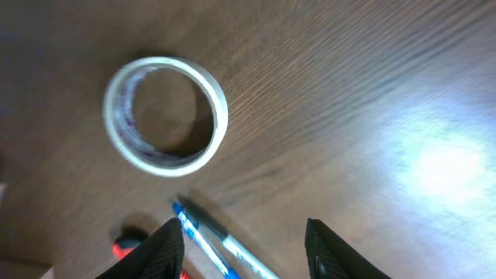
[request] Would the white tape roll have to move rightward in the picture to reach its centre?
(a) no (b) yes
[reply] (b)
[request] In photo terms, if a rope tied to the white tape roll is pulled rightwards, does the white tape roll move away from the centre or toward the centre?
(a) away from the centre (b) toward the centre
[reply] (b)
